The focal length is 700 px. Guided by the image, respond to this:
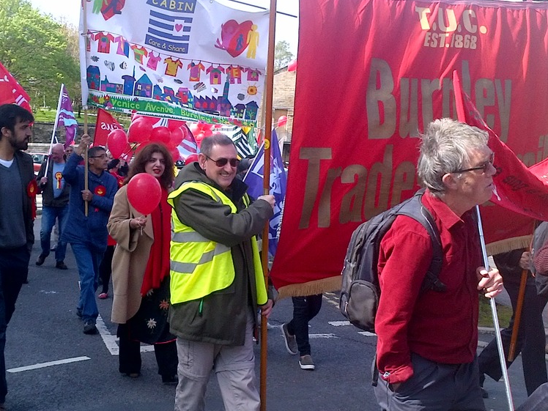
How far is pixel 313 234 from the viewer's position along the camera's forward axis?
12.7ft

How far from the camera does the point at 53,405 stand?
4.74 metres

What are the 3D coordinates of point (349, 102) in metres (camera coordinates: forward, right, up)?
(3.79, 0.41, 0.56)

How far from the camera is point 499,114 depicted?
4.34 m

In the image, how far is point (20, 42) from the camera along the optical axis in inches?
1650

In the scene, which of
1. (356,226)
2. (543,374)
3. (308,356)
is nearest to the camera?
(356,226)

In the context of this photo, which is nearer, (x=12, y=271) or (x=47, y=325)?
(x=12, y=271)

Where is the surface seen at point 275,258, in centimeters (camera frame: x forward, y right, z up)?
(383, 0, -29)

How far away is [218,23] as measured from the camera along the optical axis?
693 cm

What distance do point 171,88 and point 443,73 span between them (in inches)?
136

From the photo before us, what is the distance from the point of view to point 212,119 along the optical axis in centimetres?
781

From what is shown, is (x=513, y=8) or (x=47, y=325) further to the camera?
(x=47, y=325)

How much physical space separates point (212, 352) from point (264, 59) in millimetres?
4724

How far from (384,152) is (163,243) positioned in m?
1.98

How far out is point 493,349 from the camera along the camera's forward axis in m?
5.00

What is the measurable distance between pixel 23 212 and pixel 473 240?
2981mm

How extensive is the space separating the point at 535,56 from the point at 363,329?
2505 mm

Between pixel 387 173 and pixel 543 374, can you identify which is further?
pixel 543 374

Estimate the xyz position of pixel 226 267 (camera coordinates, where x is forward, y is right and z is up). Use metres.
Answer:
(3.48, -0.24, -0.31)

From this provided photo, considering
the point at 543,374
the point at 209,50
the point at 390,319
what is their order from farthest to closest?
the point at 209,50 → the point at 543,374 → the point at 390,319

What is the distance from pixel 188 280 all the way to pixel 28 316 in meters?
4.26

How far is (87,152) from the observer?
680cm

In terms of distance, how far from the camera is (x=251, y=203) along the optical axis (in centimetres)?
370
